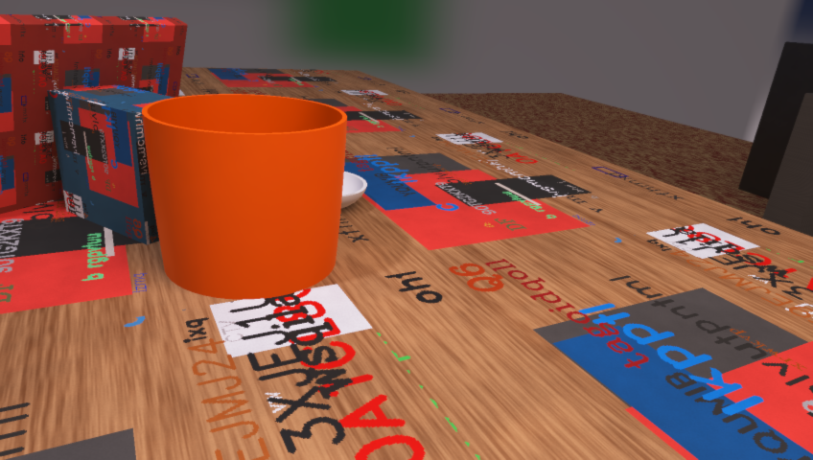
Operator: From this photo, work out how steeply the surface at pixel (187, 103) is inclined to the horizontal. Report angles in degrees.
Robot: 90
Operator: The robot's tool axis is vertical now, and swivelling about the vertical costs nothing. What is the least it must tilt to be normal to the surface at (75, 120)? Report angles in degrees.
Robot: 90
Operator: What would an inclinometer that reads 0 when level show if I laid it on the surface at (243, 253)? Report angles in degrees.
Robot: 87
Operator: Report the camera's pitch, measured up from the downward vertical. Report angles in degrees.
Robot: 68
